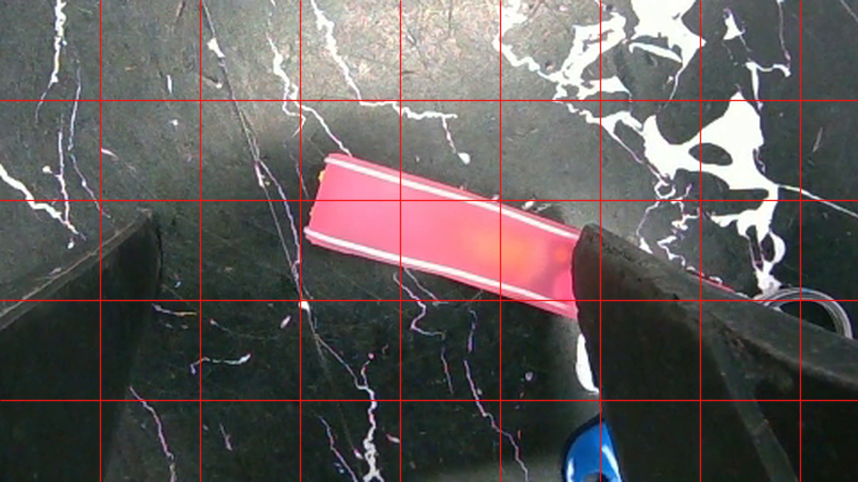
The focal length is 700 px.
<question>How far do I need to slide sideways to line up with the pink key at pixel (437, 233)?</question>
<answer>Just about 0.016 metres right.</answer>
